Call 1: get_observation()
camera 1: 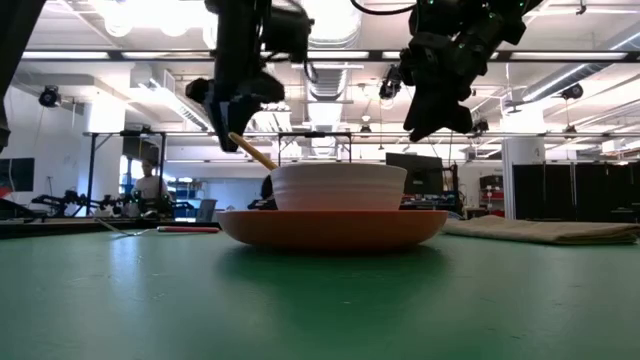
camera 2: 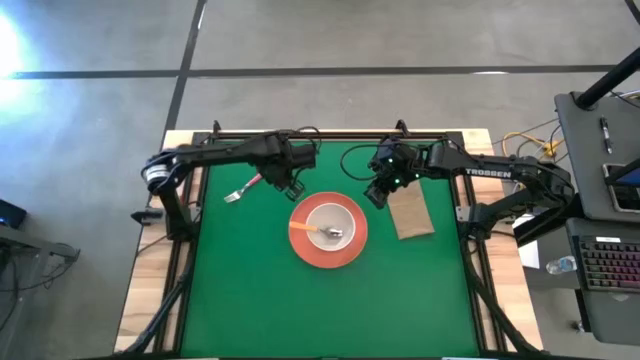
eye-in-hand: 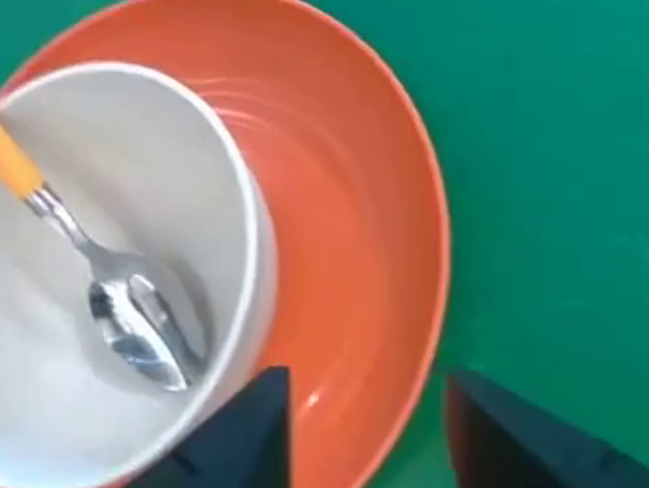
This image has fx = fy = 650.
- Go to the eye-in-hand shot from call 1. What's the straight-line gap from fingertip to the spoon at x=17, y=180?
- ~19.0 centimetres
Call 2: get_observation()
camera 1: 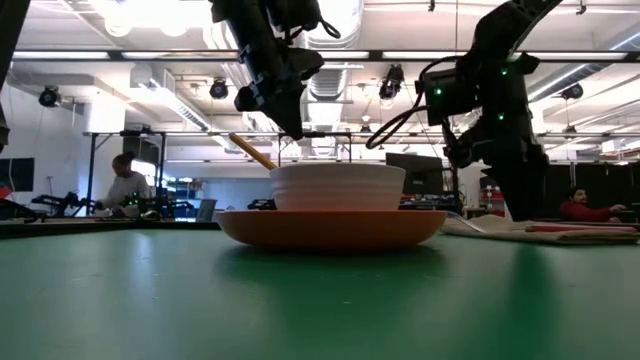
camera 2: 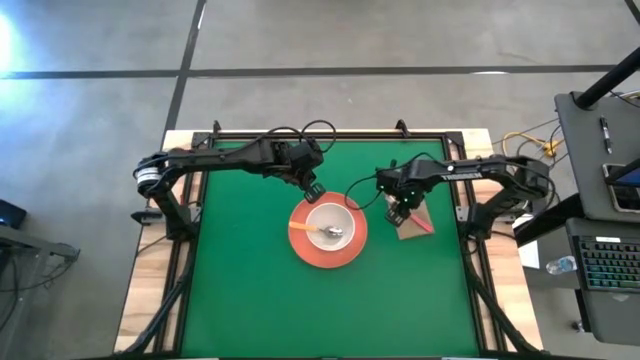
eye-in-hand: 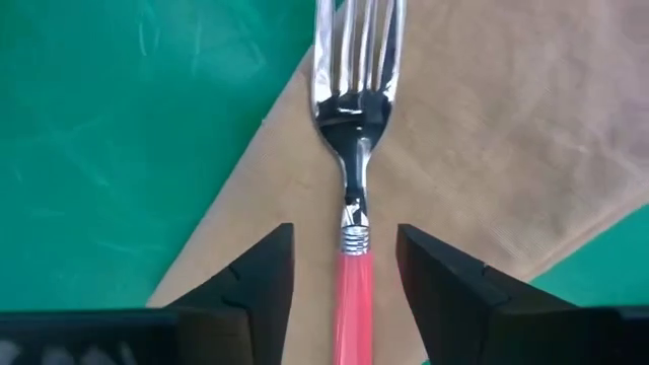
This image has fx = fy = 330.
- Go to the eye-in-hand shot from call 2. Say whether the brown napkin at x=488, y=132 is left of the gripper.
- No
